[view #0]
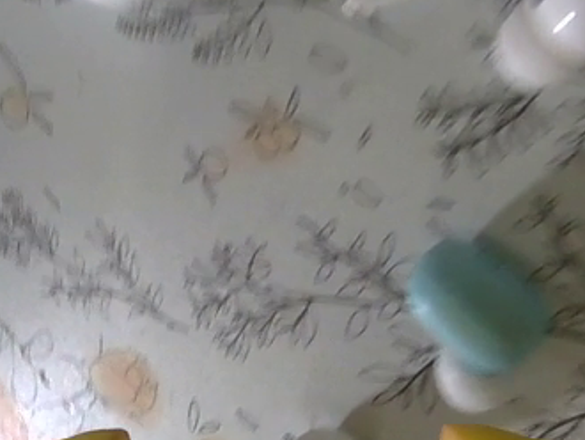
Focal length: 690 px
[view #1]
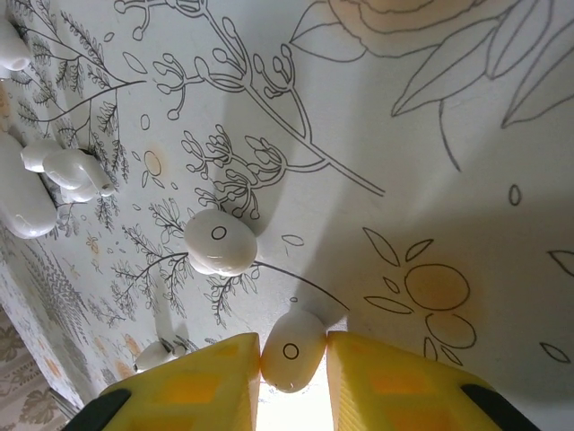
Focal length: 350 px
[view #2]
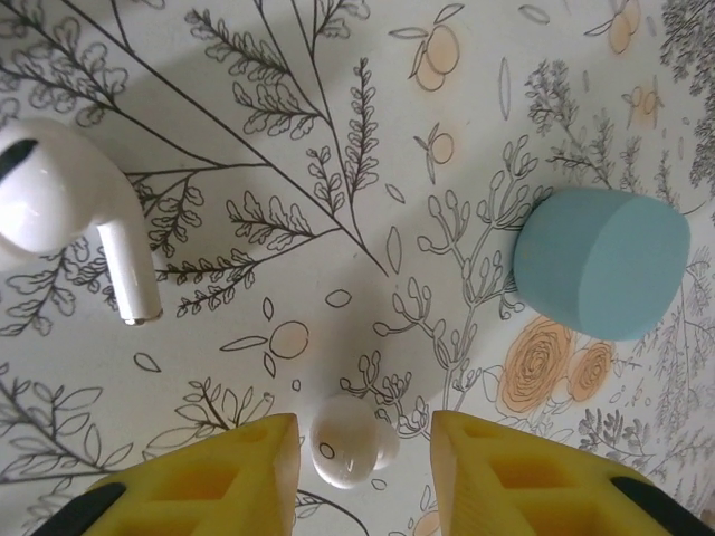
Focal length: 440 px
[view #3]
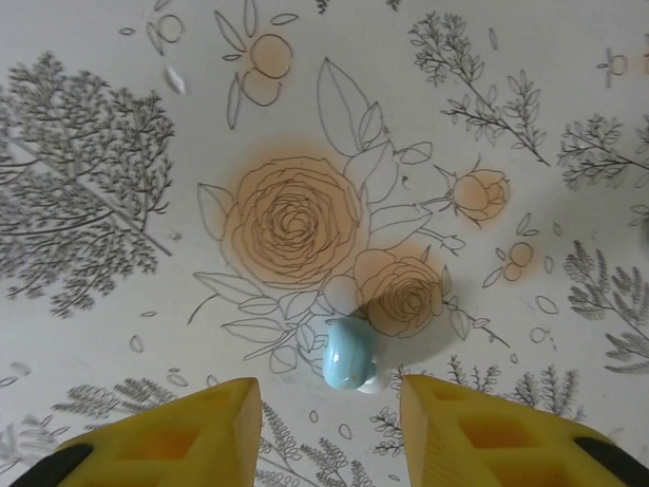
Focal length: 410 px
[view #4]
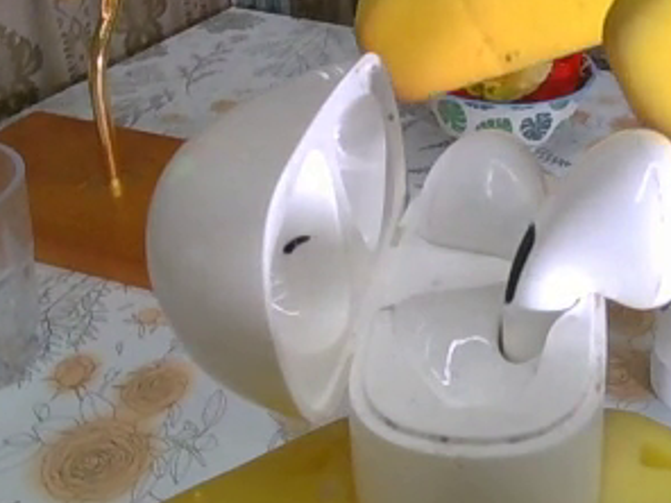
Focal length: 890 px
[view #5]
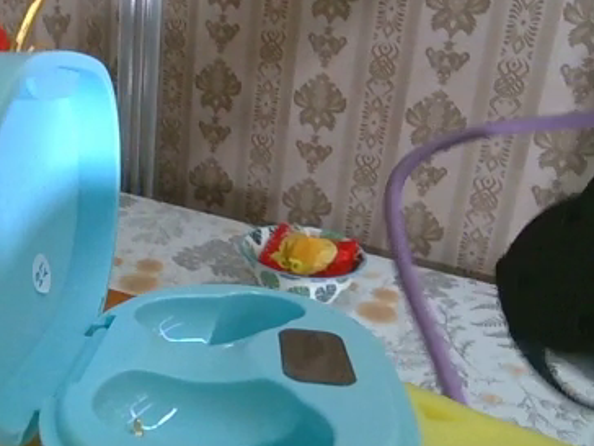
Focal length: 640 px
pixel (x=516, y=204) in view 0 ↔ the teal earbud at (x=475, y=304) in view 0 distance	0.7 inches
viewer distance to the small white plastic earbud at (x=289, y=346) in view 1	3.4 inches
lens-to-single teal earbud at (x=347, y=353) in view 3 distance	4.5 inches
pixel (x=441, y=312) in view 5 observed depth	26.0 inches
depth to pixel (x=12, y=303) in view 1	19.4 inches
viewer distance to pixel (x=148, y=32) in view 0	5.1 inches
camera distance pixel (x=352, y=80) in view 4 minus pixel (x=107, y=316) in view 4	-14.0 inches
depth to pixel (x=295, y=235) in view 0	5.0 inches
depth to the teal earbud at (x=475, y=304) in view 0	4.1 inches
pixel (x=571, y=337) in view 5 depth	8.2 inches
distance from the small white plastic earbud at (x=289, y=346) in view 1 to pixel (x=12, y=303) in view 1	22.6 inches
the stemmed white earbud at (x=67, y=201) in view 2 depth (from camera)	2.1 inches
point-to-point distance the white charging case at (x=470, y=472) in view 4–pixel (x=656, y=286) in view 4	1.0 inches
